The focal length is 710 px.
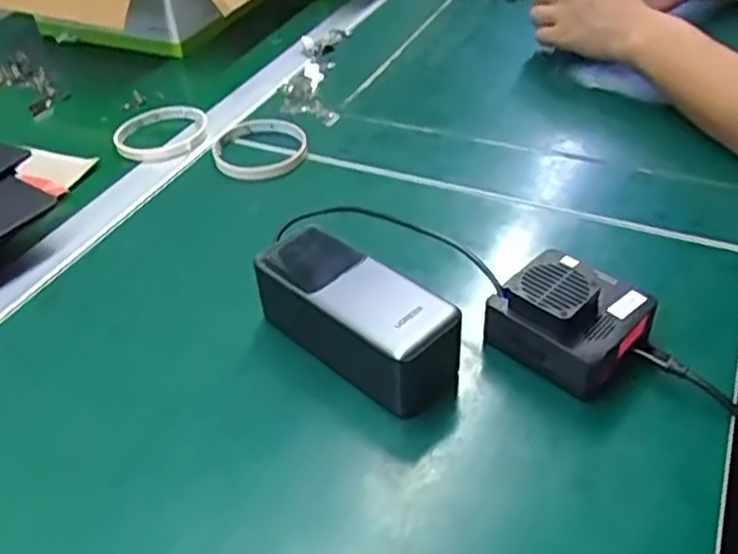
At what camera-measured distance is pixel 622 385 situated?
1.349ft

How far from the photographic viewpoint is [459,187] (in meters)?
0.570

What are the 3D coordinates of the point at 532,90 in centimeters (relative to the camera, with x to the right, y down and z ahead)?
(15.5, -17.7, 67.6)

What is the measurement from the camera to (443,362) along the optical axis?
16.07 inches

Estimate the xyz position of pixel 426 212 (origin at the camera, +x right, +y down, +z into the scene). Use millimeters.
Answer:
(45, -50, 553)

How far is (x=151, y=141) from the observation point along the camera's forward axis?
72.6 cm

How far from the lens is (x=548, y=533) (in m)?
0.349

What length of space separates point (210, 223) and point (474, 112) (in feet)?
0.852

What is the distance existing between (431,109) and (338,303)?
31.0 cm

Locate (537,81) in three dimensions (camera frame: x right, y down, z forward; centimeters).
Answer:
(16.3, -18.8, 68.8)

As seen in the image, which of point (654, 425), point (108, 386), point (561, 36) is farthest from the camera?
point (561, 36)

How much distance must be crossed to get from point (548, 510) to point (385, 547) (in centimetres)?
8.5

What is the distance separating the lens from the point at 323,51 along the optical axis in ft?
2.518

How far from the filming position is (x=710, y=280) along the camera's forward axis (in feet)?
1.559

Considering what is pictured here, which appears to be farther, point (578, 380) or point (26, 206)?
point (26, 206)

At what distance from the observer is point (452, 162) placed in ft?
1.961

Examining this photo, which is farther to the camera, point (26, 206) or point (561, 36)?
point (561, 36)

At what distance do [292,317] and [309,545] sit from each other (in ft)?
0.445

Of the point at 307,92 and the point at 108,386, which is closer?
the point at 108,386

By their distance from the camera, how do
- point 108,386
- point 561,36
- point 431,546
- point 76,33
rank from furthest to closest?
point 76,33 > point 561,36 > point 108,386 > point 431,546

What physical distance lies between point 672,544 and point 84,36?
30.12 inches

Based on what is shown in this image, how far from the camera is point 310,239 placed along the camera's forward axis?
1.423 ft

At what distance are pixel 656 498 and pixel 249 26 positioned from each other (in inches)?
26.53
